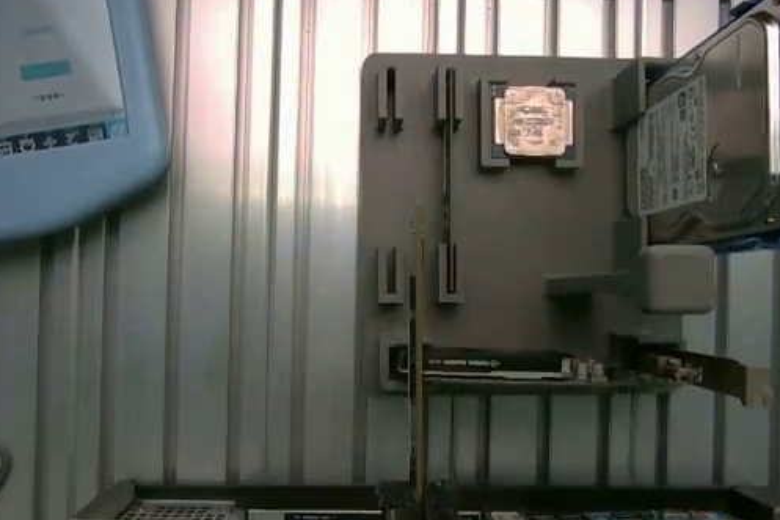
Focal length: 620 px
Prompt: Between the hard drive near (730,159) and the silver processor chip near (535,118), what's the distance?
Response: My estimate is 12.9 cm.

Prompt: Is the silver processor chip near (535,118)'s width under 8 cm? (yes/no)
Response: Yes.

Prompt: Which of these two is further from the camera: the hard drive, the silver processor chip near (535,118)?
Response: Probably the silver processor chip.

